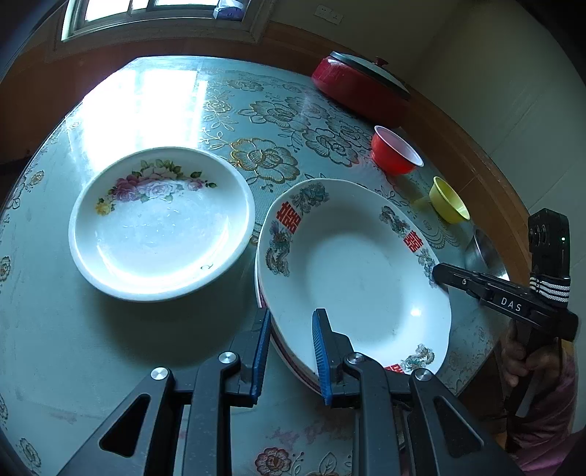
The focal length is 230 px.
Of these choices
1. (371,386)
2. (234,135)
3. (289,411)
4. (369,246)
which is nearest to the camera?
(371,386)

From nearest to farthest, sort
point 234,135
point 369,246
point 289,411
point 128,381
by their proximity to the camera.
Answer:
point 128,381
point 289,411
point 369,246
point 234,135

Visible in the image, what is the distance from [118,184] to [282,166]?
185 millimetres

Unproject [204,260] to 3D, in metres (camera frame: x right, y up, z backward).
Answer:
(-0.059, -0.004, -0.149)

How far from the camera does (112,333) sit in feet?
0.352

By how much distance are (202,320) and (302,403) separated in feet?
0.297

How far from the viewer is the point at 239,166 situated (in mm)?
232

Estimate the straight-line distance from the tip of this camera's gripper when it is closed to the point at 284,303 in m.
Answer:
0.008

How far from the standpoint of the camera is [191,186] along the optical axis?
177mm

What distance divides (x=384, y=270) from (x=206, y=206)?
17.5cm

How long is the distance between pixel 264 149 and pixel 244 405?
27.7 cm

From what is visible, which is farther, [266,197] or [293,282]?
[266,197]

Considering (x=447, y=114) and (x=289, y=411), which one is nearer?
(x=289, y=411)

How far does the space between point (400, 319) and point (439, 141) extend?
1533 mm

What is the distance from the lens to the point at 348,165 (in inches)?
12.73

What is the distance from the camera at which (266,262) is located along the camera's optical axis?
5.39 inches

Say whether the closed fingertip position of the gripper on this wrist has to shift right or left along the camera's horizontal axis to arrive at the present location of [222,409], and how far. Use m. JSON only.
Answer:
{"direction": "left", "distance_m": 0.020}

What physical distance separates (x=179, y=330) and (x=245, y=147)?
0.733 ft

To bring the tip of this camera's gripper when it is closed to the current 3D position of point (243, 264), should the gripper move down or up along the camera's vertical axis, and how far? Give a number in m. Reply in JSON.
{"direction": "up", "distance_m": 0.027}

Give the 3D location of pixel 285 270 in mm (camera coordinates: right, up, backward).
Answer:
(-3, -11, -153)

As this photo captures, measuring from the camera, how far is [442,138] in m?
1.091

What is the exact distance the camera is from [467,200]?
1.011 m

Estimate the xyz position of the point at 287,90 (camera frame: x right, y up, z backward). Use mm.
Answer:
(-7, 405, -447)

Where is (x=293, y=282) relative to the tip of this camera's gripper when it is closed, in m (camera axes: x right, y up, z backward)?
(0.003, 0.015, -0.025)

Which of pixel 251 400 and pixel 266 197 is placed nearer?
pixel 251 400

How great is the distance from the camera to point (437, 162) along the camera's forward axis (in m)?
1.170

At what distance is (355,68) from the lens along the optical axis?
429mm
